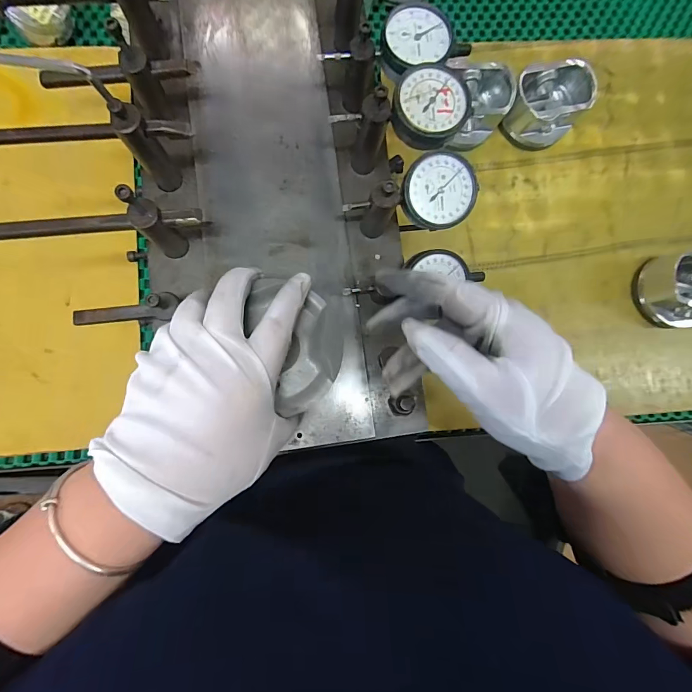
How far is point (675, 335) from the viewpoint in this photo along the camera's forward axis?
0.533 meters

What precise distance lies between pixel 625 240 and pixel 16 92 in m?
0.831

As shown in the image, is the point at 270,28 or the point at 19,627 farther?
the point at 270,28

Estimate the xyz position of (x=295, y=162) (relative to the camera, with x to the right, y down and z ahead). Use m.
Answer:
(-0.045, -0.163, 0.327)

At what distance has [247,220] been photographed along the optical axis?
320 mm

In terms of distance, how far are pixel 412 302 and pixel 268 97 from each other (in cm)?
24.4

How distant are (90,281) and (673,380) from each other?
774 millimetres

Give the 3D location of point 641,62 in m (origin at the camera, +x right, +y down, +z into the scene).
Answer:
(0.440, -0.424, 0.567)

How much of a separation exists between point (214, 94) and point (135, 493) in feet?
1.093

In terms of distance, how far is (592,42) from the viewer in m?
0.561

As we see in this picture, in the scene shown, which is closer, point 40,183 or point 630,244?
point 40,183

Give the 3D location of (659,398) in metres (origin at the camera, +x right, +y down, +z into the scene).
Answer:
(0.418, 0.069, 0.526)

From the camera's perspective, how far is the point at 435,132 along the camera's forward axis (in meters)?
0.267

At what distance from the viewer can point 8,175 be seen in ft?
1.475

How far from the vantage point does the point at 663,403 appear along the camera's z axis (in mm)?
528

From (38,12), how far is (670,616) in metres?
0.795

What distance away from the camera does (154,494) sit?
19.0cm

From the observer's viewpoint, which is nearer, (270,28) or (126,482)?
(126,482)

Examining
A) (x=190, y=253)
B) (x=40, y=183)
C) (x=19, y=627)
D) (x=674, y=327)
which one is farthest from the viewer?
(x=674, y=327)

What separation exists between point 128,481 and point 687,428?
1.868 m

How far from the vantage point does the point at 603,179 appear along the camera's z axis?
541mm

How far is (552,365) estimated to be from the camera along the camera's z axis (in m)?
0.194

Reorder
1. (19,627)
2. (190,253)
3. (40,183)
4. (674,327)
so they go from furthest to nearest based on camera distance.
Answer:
(674,327), (40,183), (190,253), (19,627)
